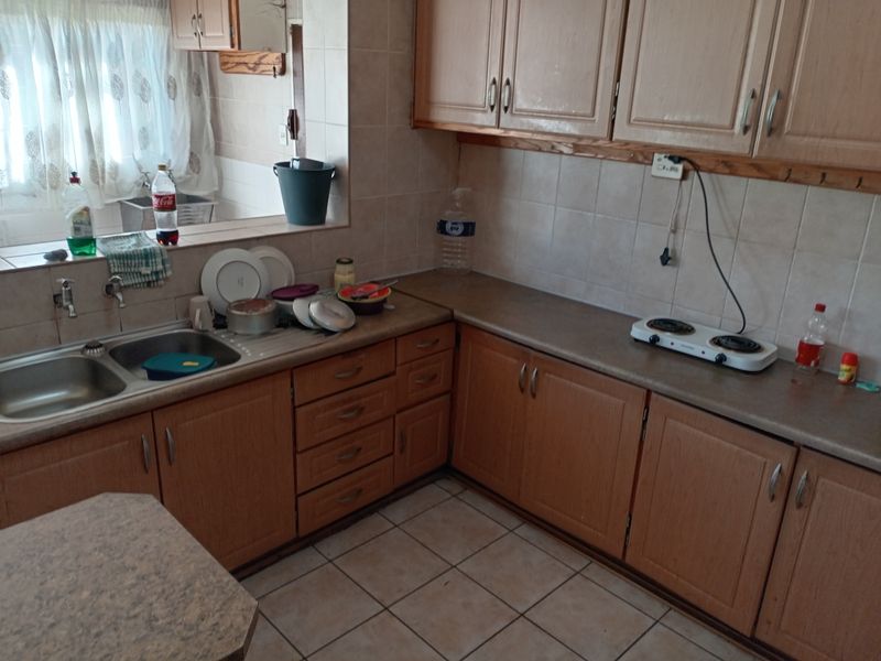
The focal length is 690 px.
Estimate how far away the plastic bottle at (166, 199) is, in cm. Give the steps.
Edge pixels: (162, 164), (166, 246)
Actual size ≈ 30.6 cm
Size in pixels = √((166 - 162)² + (246 - 164)²) = 82 px
Distance from the camera = focal length · actual size / size in pixels = 690 · 30.6 / 82 = 257.5 cm
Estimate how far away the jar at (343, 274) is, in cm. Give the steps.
Edge pixels: (339, 258), (339, 291)
Actual size ≈ 14.7 cm
Size in pixels = 291 - 258 = 33 px
Distance from the camera = focal length · actual size / size in pixels = 690 · 14.7 / 33 = 307.4 cm
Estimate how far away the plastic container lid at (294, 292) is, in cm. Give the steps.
Edge pixels: (271, 297), (318, 286)
Actual size ≈ 19.3 cm
Size in pixels = √((318 - 271)² + (297 - 286)²) = 48 px
Distance from the camera = focal length · actual size / size in pixels = 690 · 19.3 / 48 = 277.4 cm
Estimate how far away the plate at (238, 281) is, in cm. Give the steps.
Edge pixels: (201, 292), (263, 263)
Actual size ≈ 26.6 cm
Size in pixels = √((263 - 201)² + (292 - 263)²) = 68 px
Distance from the camera = focal length · actual size / size in pixels = 690 · 26.6 / 68 = 269.9 cm
